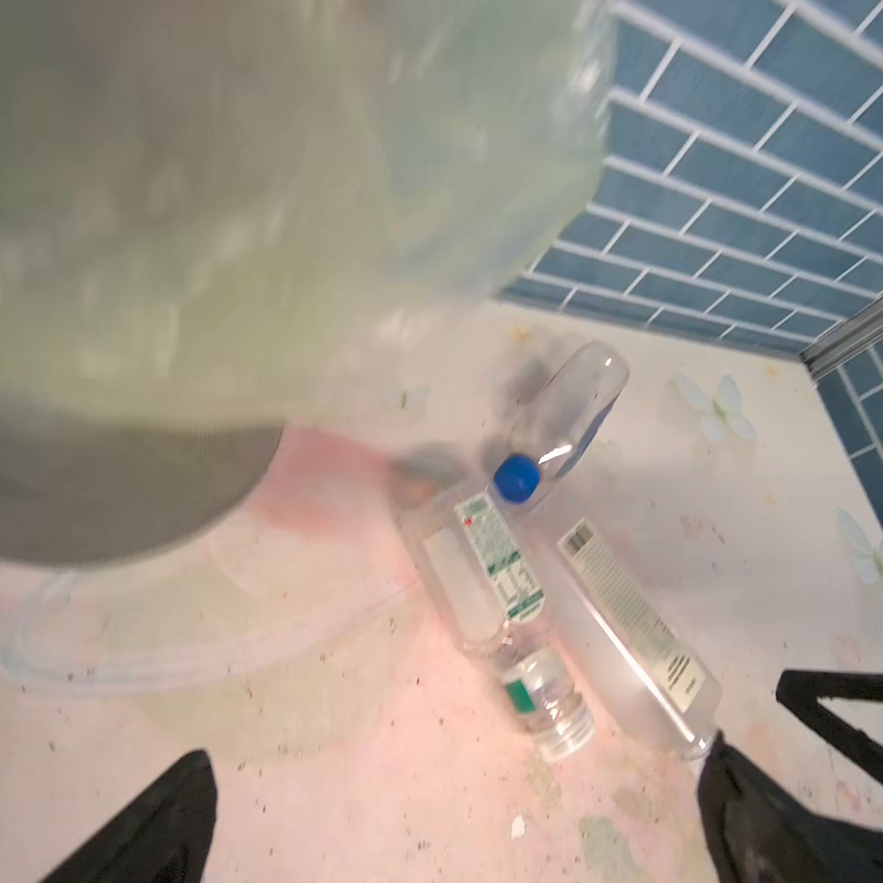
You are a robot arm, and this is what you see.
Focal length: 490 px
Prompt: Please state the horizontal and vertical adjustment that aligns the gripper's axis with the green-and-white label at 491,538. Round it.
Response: Right by 2 centimetres, down by 8 centimetres.

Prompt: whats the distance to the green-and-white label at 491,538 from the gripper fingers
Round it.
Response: About 21 centimetres.

